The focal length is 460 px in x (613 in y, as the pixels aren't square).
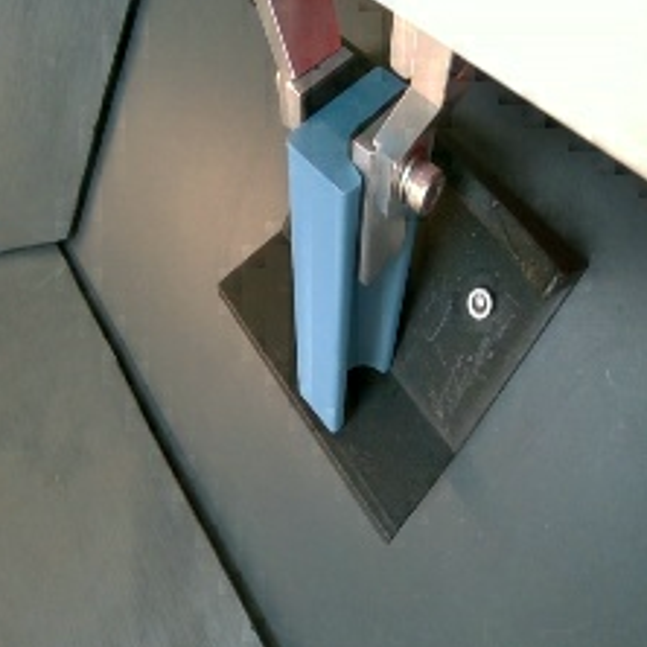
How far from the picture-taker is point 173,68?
0.934ft

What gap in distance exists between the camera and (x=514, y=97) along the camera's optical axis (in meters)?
0.176

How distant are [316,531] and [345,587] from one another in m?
0.026

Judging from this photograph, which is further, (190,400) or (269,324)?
(190,400)

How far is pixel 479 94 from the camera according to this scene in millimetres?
183

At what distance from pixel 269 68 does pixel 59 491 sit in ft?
0.795

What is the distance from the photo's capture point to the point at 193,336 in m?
0.292

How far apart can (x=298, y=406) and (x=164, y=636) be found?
151 mm

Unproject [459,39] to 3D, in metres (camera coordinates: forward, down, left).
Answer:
(0.074, -0.035, -0.022)

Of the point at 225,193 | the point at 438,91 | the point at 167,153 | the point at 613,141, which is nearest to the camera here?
the point at 613,141

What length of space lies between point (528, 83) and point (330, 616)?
23.2 centimetres

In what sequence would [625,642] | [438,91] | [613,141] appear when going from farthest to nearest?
[625,642] → [438,91] → [613,141]

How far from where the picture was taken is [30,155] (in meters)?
0.333

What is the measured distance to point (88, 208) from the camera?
1.151 feet

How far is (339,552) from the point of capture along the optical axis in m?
0.240

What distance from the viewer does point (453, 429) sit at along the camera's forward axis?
19.3 cm

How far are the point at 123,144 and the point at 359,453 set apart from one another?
0.243m

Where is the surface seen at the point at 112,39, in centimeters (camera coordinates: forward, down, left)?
(30.2, -14.4, 14.2)

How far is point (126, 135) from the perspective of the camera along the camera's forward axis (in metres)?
0.317

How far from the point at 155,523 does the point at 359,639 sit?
0.139 meters

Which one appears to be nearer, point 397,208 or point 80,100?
point 397,208

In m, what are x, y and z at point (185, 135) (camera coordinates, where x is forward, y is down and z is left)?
(0.283, -0.088, 0.087)

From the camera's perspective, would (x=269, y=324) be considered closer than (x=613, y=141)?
No
